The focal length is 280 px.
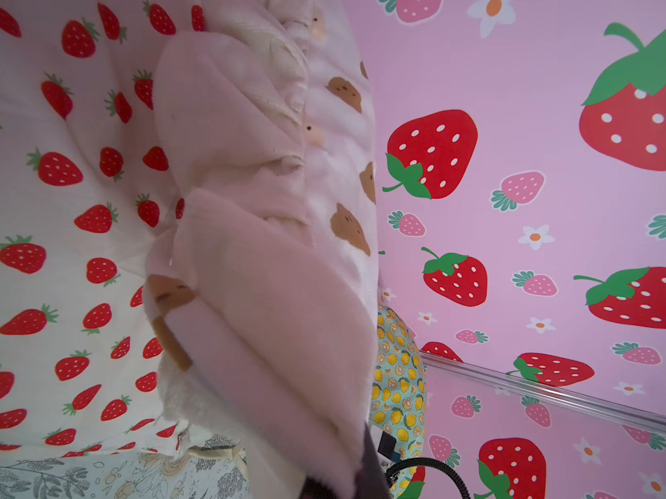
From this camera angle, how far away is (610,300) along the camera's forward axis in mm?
562

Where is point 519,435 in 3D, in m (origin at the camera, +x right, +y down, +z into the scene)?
(0.548, 0.512, 0.771)

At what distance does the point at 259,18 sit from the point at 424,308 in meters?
0.807

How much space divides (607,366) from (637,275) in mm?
308

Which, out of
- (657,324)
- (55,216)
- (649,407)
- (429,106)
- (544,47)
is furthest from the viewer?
(649,407)

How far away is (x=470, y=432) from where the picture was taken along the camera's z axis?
0.806 metres

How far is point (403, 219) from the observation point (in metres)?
0.682

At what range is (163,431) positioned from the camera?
287 mm

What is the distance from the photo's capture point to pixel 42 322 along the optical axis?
17.9cm

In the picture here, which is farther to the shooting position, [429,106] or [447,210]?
[447,210]

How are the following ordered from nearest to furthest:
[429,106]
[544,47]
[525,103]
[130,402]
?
[130,402] → [544,47] → [525,103] → [429,106]

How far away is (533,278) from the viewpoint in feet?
2.017

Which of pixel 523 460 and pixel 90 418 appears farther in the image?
pixel 523 460

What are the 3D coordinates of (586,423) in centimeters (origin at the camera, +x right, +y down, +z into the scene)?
(73.7, 47.2, 75.2)

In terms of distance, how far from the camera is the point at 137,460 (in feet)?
0.983

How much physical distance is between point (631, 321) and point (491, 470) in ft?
1.658

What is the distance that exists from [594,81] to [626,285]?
0.396m

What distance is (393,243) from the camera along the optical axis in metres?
0.747

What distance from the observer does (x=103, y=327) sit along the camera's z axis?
0.679ft

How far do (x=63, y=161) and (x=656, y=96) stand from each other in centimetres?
63.4

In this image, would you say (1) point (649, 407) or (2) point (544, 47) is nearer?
(2) point (544, 47)

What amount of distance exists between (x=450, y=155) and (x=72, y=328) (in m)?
0.569

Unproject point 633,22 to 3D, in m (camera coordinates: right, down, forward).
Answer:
(0.370, -0.261, 0.332)
